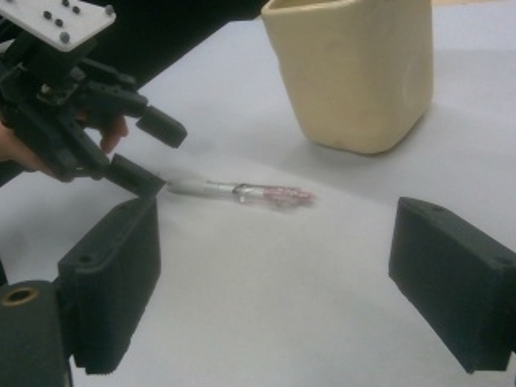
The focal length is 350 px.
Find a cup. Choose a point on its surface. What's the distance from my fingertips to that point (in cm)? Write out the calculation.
Where the fingertips would meet: at (270, 214), depth ≈ 11.2 cm
Cup: at (350, 44), depth ≈ 19.5 cm
Forward = object depth - fingertip depth = 19.5 - 11.2 = 8.3 cm
Right of the fingertips ≈ 5.1 cm
Down from the fingertips ≈ -9.0 cm
Distance = sqrt(forward^2 + right^2 + down^2) = sqrt(8.3^2 + 5.1^2 + (-9.0)^2) = 13.3 cm
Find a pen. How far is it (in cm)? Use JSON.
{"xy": [284, 197], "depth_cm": 25.4}
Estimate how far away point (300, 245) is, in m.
0.224
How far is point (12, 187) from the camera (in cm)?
47.0
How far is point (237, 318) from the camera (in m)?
0.204
